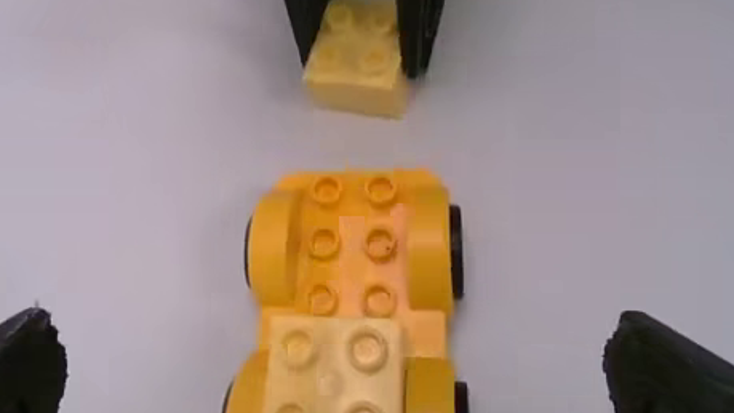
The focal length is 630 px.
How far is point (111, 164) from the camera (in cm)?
23.2
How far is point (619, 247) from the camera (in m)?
0.184
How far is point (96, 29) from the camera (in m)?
0.269
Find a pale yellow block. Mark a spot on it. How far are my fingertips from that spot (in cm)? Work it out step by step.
Where the fingertips would meet: at (330, 346), depth ≈ 9.5 cm
Pale yellow block: at (333, 394), depth ≈ 14.1 cm
Forward = object depth − fingertip depth = 14.1 − 9.5 = 4.6 cm
Right of the fingertips ≈ 0.1 cm
Down from the fingertips ≈ 2.8 cm
Total distance = √(forward² + right² + down²) = √(4.6² + 0.1² + 2.8²) = 5.4 cm
